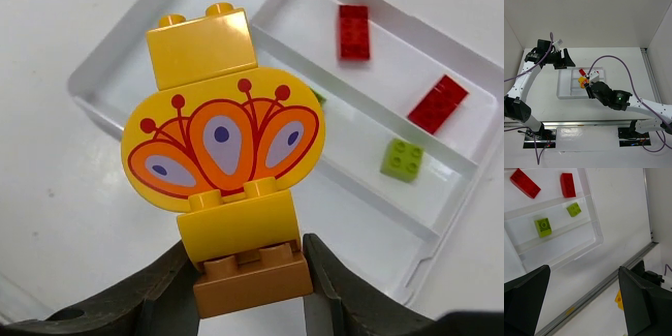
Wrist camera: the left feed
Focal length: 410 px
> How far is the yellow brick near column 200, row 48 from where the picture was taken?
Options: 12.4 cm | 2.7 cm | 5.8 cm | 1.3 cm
12.4 cm
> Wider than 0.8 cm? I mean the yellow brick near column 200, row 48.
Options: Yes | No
Yes
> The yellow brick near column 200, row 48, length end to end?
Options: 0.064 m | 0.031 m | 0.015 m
0.031 m
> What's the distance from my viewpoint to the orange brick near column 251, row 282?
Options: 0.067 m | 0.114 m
0.114 m
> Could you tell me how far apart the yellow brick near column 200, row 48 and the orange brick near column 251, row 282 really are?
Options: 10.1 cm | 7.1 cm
7.1 cm
